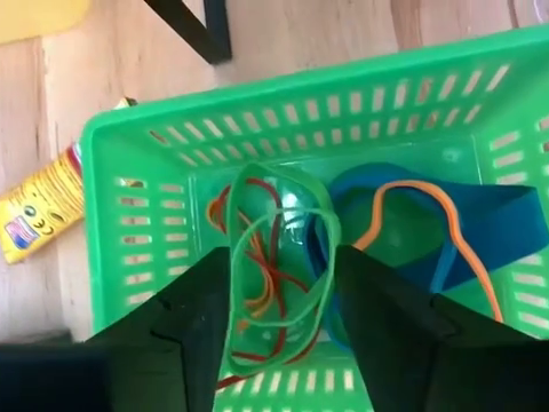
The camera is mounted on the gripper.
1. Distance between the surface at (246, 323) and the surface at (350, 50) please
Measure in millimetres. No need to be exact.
That's roughly 125 mm.
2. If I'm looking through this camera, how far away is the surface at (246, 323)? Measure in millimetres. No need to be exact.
Looks like 155 mm.
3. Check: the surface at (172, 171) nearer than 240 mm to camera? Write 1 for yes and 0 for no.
1
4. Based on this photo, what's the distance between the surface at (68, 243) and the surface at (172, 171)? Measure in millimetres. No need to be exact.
I'd say 75 mm.
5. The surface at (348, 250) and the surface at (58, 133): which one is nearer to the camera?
Going with the surface at (348, 250).
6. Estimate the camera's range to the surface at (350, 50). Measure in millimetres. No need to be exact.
The camera is 164 mm from the surface at (350, 50).
